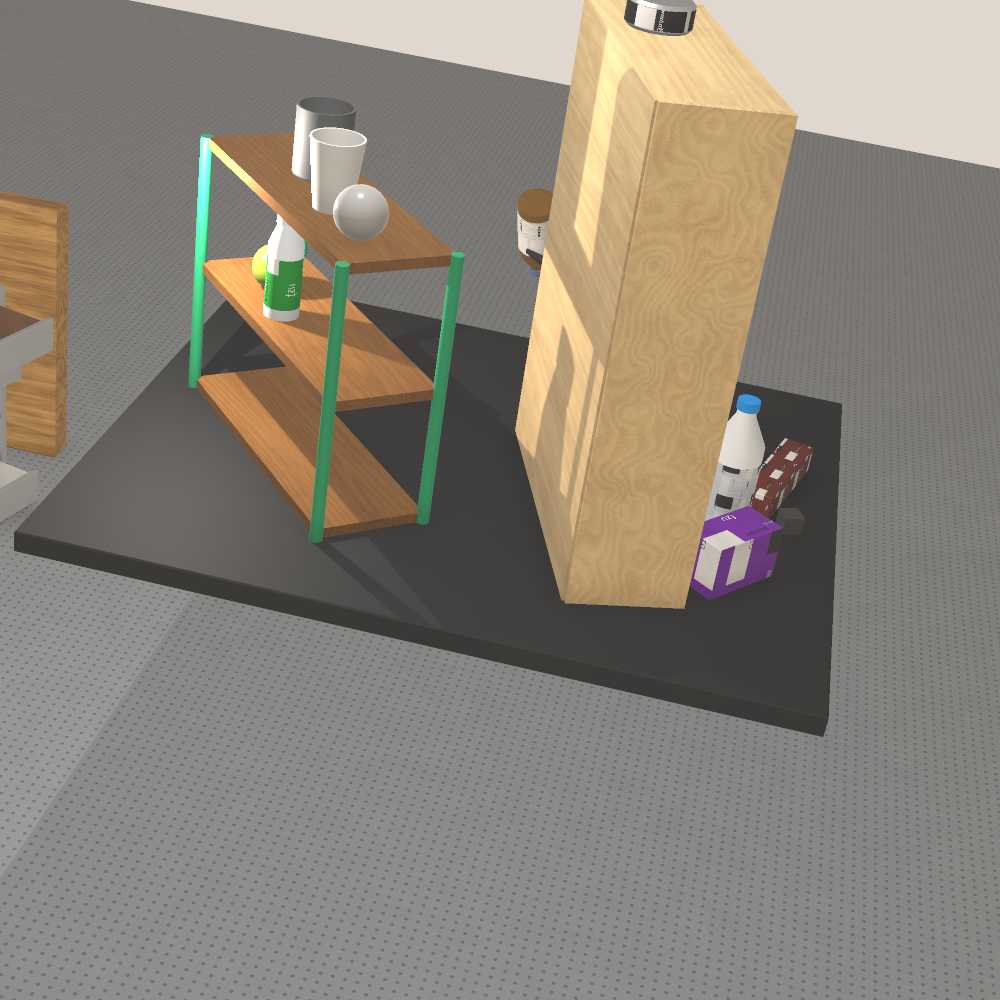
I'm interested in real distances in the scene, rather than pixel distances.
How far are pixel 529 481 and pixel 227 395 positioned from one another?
1.491ft

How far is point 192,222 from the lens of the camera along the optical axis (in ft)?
16.16

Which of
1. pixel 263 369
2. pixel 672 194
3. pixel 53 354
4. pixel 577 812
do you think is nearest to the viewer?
pixel 672 194

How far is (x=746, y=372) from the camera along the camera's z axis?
4549mm

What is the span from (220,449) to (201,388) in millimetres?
164

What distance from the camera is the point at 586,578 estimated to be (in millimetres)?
2076

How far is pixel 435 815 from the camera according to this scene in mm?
2826

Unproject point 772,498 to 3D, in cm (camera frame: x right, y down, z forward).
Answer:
(37.5, -0.2, 231.9)

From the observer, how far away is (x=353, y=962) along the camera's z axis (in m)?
2.52

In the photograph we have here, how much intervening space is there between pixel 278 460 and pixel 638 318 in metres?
0.61

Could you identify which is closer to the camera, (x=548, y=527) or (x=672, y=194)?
(x=672, y=194)

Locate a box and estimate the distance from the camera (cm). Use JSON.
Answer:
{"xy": [780, 475], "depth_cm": 238.0}

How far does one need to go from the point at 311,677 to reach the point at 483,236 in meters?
2.35

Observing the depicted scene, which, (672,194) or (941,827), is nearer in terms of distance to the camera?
(672,194)

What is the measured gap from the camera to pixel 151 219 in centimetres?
490.3

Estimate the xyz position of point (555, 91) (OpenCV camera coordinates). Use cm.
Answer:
(21.7, -160.0, 659.5)

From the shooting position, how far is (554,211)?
2277 millimetres

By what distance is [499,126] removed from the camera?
611.3cm
